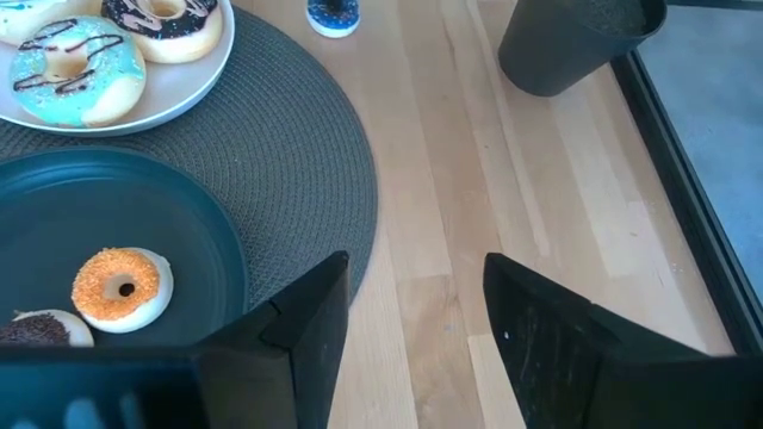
> What horizontal-and-vertical displacement aligns the gripper with the orange donut at (x=122, y=287)? Use mm. No need to be exact.
left 164 and down 65
> is the gripper right of the green donut at (x=73, y=73)
Yes or no?
Yes
> What would it take, sideways and vertically, for the arm to point at the white plate at (x=179, y=88)? Use mm. No need to be exact.
left 165 and up 42
> With respect to the gripper, is the black plate at (x=72, y=221) located on the left or on the right?
left
> How far ahead of your fingertips is the orange donut at (x=122, y=287), counting only the way the gripper faces? Use mm. No need to be exact. Just the number.
100
